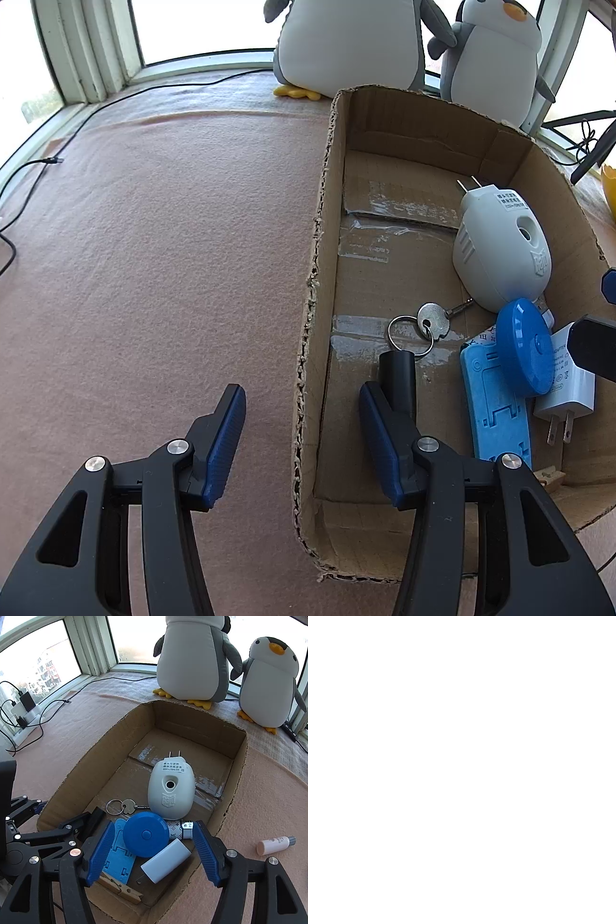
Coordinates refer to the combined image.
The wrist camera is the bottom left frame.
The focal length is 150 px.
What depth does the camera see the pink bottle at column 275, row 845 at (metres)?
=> Depth: 0.137 metres.
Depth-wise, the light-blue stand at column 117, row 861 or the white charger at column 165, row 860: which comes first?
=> That's the white charger.
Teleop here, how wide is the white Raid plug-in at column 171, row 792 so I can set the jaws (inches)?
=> It's about 2.0 inches across.
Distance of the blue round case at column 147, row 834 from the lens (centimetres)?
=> 15.1 centimetres or so.
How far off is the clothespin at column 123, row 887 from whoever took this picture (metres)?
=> 0.131 metres, roughly.
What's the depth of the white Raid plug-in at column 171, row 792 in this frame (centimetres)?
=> About 15.3 centimetres.
